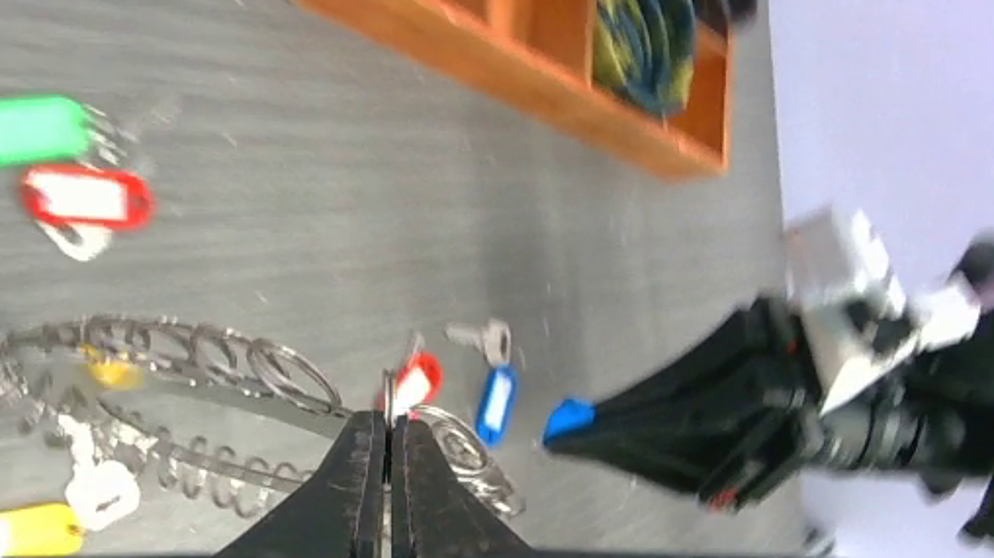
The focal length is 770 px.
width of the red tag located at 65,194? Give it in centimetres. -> Around 2.2 cm across.
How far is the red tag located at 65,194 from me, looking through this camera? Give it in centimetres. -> It's 28.4 cm away.
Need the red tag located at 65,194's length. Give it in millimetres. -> I'd guess 48 mm.
